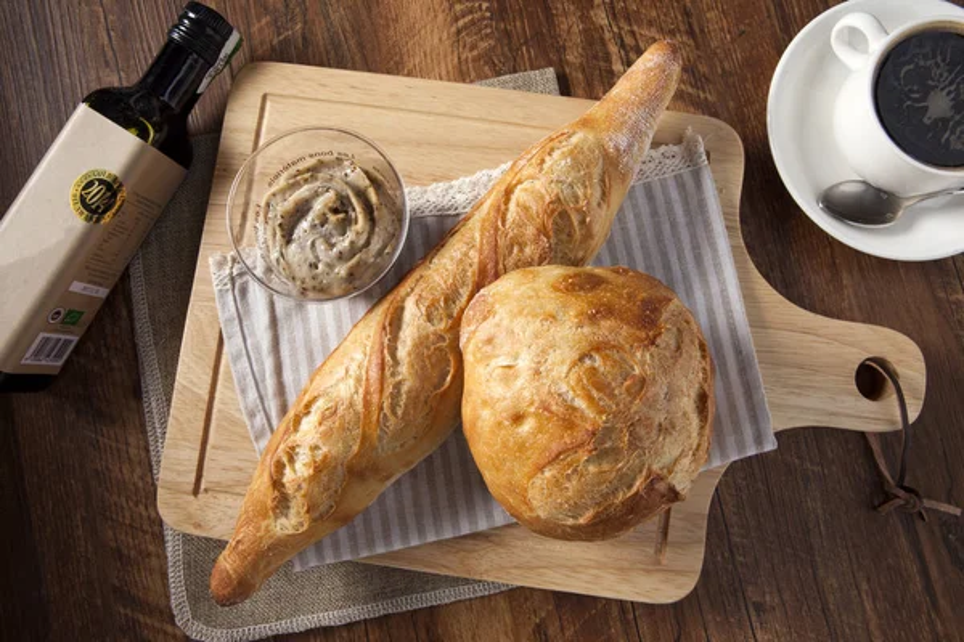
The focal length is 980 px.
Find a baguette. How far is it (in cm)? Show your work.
Location: (423, 331)
Edge pixels: (211, 591), (678, 52)
Span in the image = sqrt((678 - 211)^2 + (591 - 52)^2) = 713 px
True span ≈ 38.3 cm
Depth = focal length * true span / span in the image = 980 * 38.3 / 713 = 52.6 cm
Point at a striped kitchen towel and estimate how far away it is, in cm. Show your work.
Location: (452, 477)
Edge pixels: (245, 414), (731, 275)
Span in the image = sqrt((731 - 245)^2 + (414 - 275)^2) = 505 px
True span ≈ 29.9 cm
Depth = focal length * true span / span in the image = 980 * 29.9 / 505 = 58.0 cm
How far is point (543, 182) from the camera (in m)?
0.528
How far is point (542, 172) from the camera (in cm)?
53.0
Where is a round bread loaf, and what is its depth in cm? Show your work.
Location: (585, 397)
Edge pixels: (553, 265), (620, 532)
Span in the image = sqrt((620 - 553)^2 + (532 - 265)^2) = 275 px
True span ≈ 13.4 cm
Depth = focal length * true span / span in the image = 980 * 13.4 / 275 = 47.8 cm
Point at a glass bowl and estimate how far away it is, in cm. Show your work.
Location: (280, 172)
Edge pixels: (232, 243), (389, 161)
Span in the image = sqrt((389 - 232)^2 + (243 - 161)^2) = 177 px
True span ≈ 10.1 cm
Depth = focal length * true span / span in the image = 980 * 10.1 / 177 = 55.9 cm
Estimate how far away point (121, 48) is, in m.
0.618
